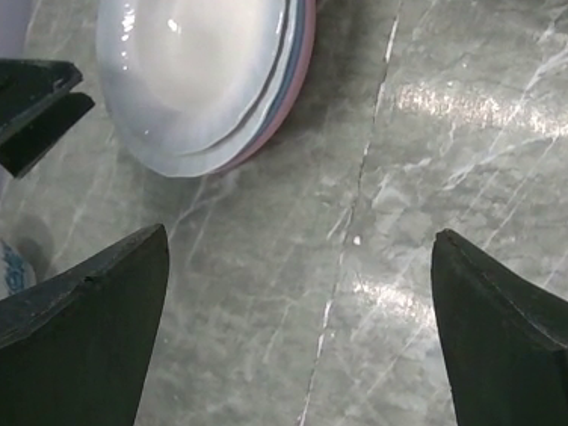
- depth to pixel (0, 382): 0.08 m.
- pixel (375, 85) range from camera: 0.35 m.
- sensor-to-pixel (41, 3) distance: 0.66 m.
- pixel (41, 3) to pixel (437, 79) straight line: 0.51 m.
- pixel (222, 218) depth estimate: 0.45 m.
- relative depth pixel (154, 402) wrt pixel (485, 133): 0.20 m.
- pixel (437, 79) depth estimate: 0.33 m.
